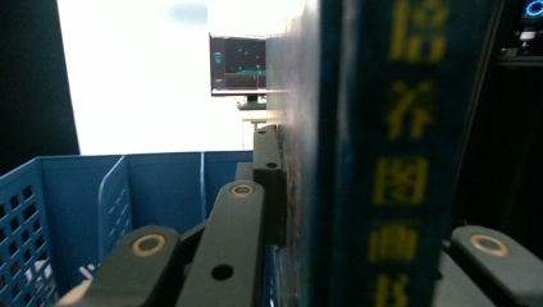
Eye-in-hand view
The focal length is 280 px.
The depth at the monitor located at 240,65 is 1.66m.
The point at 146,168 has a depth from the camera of 0.31m.
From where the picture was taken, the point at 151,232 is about 0.07m away.
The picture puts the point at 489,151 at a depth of 1.31m.
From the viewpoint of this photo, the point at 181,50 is 1.50m away.
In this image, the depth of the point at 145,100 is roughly 1.42m.
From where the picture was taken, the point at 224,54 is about 1.60m away.
